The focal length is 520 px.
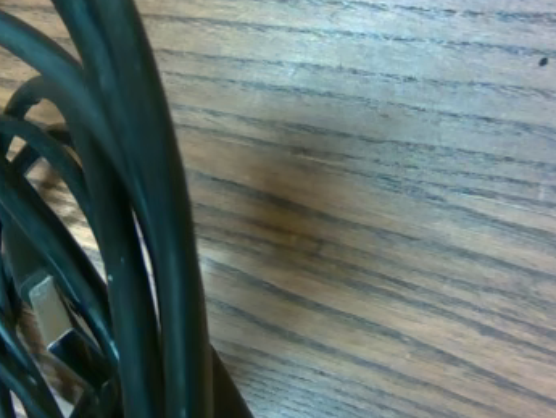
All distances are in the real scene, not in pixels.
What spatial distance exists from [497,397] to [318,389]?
0.137 ft

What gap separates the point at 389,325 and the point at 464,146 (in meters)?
0.047

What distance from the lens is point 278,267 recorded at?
140mm

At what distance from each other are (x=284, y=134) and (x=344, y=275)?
0.039 meters

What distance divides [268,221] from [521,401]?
7.3cm

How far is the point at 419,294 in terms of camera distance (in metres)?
0.138

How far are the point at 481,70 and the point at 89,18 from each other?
10.1cm

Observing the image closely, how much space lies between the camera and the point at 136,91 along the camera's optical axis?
0.059 meters

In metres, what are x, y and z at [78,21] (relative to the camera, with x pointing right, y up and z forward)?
(-0.025, 0.023, 0.061)

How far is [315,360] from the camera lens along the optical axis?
0.141 m

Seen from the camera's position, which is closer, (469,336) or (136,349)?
(136,349)

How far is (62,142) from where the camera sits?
0.129 m

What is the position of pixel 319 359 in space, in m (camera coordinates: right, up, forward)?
(0.010, -0.038, 0.141)

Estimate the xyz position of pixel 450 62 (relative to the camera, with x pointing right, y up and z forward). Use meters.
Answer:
(0.041, 0.035, 0.133)

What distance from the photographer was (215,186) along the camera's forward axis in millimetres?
139

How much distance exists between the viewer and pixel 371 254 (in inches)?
5.42

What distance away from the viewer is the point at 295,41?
0.441 feet

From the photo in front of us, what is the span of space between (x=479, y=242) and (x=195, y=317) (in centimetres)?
9.4

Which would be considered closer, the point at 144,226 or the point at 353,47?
the point at 144,226

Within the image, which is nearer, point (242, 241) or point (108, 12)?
point (108, 12)

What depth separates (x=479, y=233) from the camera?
13.6cm
